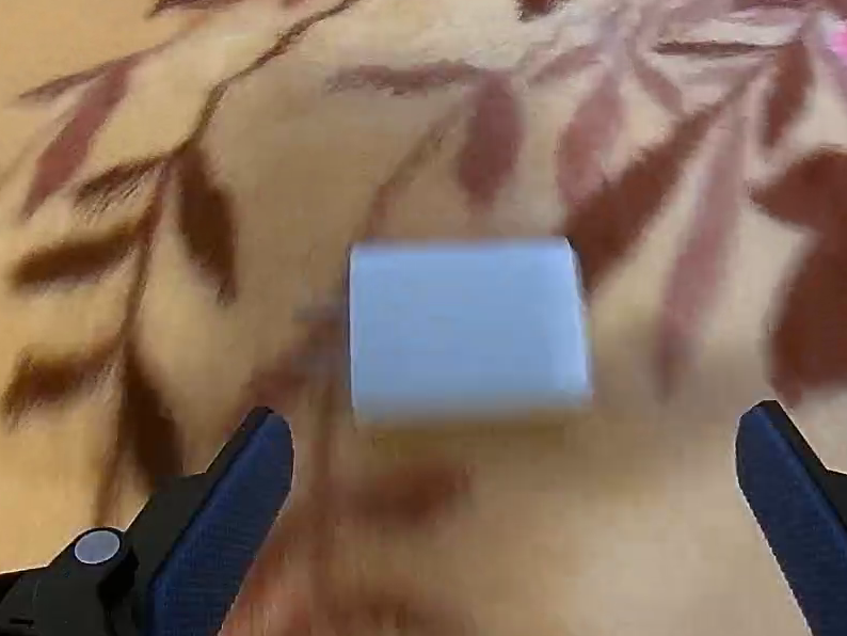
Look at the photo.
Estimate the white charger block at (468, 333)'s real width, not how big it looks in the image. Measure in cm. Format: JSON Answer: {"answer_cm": 5.2}
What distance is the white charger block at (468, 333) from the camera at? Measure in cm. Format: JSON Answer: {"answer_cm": 14.0}
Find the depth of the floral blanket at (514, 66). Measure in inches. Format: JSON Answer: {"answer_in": 8.2}
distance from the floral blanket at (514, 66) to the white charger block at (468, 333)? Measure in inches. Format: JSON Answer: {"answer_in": 4.1}
